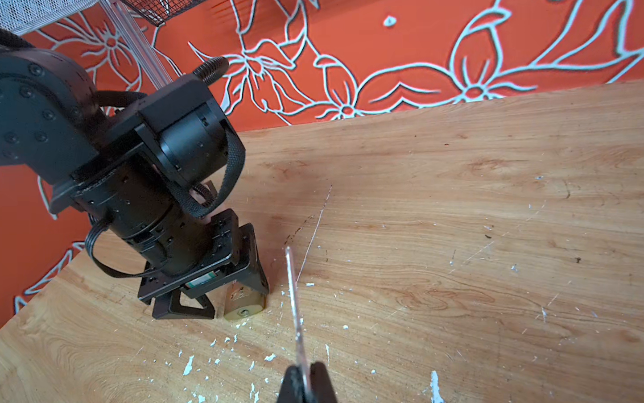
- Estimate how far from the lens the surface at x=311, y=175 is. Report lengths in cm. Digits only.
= 50.7
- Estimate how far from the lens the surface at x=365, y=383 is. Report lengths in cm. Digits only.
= 25.3
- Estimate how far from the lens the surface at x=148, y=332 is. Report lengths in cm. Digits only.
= 38.2
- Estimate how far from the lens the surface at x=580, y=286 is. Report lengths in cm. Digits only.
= 25.2
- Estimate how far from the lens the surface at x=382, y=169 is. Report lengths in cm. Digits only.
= 45.1
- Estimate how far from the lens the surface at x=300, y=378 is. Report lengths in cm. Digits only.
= 8.3
